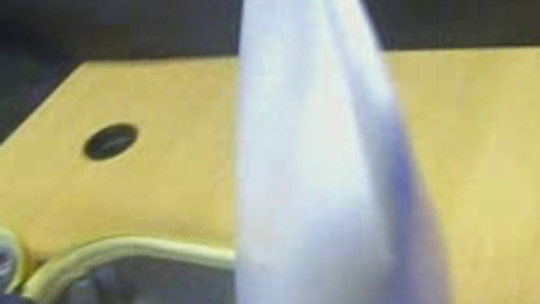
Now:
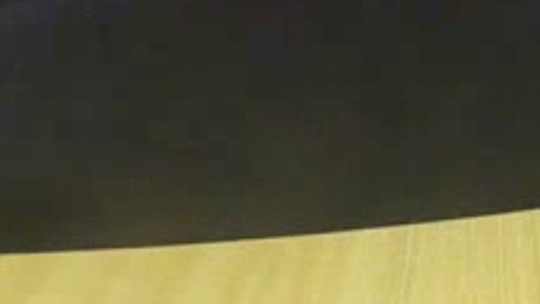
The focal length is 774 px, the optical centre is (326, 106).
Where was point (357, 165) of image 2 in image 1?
out of view
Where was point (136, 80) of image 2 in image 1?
out of view
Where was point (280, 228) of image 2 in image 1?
out of view
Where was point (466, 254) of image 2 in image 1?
out of view
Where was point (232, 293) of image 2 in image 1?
out of view
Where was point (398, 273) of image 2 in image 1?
out of view
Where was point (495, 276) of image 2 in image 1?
out of view
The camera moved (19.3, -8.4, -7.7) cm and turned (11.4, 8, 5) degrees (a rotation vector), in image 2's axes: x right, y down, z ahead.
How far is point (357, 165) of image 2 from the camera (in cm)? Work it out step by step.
In image 1: out of view, so can't triangulate
Depth by eye ≈ 62.4 cm
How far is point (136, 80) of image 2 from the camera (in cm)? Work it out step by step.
In image 1: out of view, so can't triangulate
Depth by eye ≈ 58.8 cm
